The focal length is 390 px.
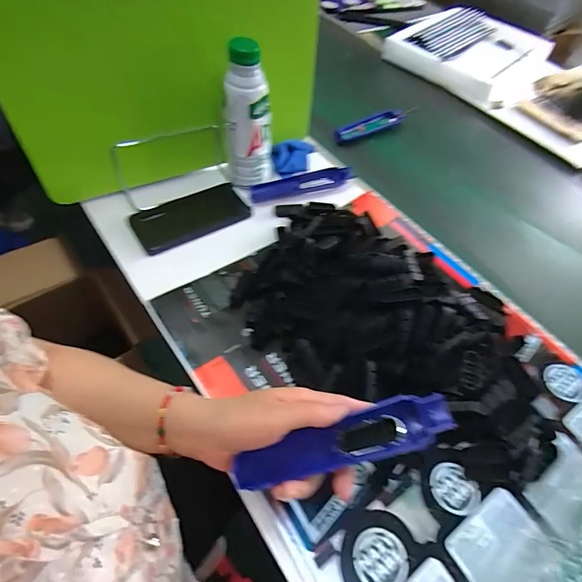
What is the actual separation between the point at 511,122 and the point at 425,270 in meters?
0.57

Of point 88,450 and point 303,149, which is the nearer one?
point 88,450

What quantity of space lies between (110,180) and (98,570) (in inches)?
18.62

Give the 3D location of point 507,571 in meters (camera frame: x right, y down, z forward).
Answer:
(0.184, 0.237, 0.329)

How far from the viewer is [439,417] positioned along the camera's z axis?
30.7 cm

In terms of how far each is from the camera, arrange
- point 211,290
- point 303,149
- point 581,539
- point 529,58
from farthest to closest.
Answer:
1. point 529,58
2. point 303,149
3. point 211,290
4. point 581,539

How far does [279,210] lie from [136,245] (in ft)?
0.66

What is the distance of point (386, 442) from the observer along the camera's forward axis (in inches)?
12.36

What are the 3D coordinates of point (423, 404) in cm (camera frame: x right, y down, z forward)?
(10.8, 9.1, 31.2)

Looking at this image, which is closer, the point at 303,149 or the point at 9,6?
the point at 9,6

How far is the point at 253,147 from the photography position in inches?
21.18

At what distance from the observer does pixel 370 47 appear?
984 mm

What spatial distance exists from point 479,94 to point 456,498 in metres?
0.86

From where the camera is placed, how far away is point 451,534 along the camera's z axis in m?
0.35

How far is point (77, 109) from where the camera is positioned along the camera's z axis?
1.520 feet

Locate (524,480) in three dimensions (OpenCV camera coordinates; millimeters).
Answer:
(225, 182, 368)

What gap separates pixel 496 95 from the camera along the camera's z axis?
2.737 feet

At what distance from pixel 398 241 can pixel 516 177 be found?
0.40 metres

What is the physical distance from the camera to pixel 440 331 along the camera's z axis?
0.40m

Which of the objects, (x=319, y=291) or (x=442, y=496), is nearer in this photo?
(x=442, y=496)

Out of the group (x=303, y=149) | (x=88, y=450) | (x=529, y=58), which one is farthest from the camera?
(x=529, y=58)

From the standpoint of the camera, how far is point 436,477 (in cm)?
37.4

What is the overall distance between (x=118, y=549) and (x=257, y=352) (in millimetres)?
219
